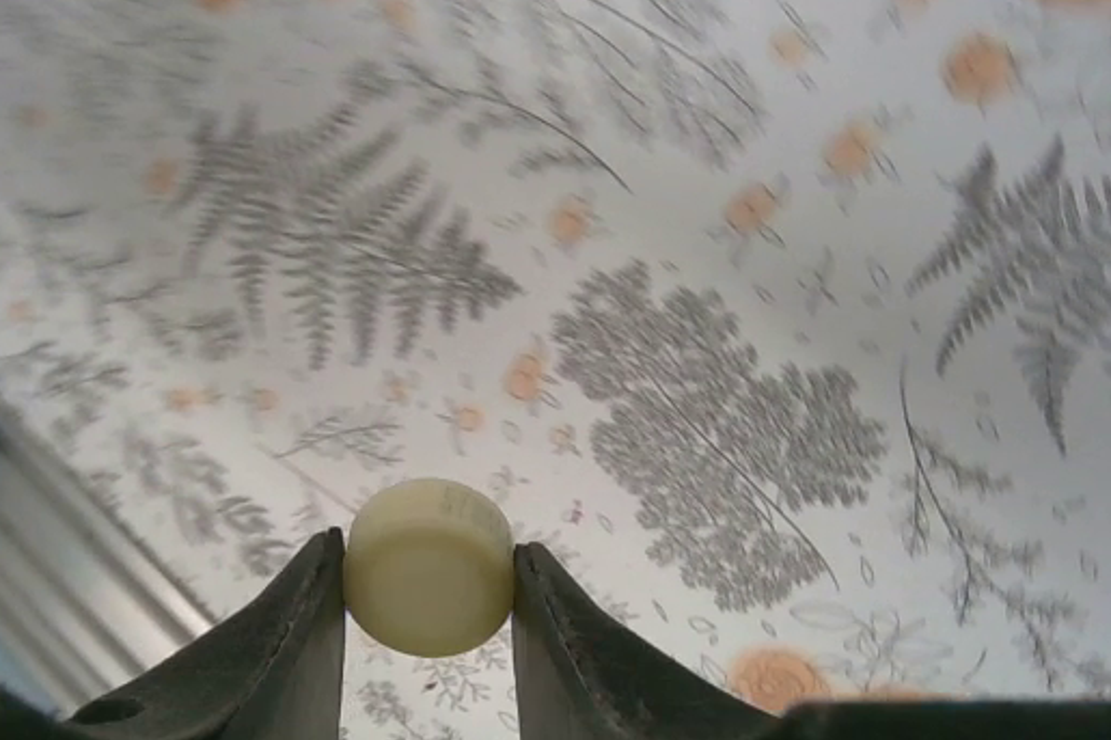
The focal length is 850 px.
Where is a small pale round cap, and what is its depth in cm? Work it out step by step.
Location: (430, 542)
Opposite edges: (428, 480), (428, 656)
Apparent size = 656 − 480 = 176 px
True size ≈ 3.0 cm
Distance from the camera = focal length × true size / apparent size = 850 × 3.0 / 176 = 14.5 cm
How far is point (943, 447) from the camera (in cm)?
27.4
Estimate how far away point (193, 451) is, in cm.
36.6
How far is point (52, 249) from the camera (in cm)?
38.6
